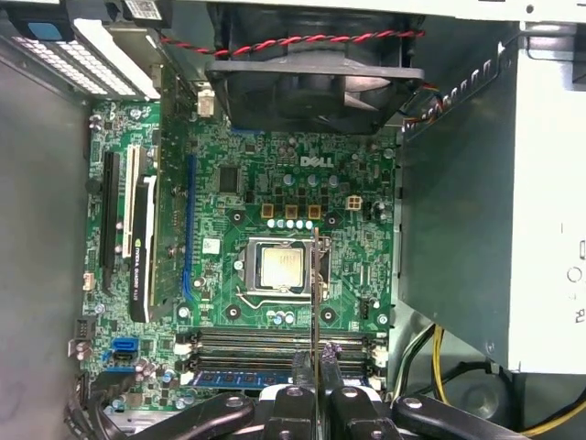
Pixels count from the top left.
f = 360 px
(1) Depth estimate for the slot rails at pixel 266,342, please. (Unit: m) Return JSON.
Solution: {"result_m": 0.283}
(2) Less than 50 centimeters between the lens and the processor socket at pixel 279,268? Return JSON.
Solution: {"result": true}
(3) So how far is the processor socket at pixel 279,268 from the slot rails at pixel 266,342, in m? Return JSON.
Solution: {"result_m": 0.059}
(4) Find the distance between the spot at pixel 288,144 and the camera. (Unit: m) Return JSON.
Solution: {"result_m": 0.286}
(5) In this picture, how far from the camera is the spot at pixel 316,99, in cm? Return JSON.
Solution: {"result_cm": 18.1}
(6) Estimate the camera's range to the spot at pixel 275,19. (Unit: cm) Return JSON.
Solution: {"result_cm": 14.4}
